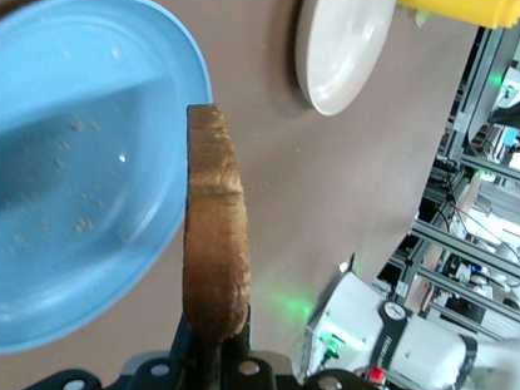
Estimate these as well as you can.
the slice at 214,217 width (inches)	0.6
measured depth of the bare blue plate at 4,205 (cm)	24.9
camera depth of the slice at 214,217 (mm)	125
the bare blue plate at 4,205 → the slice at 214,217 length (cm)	17.0
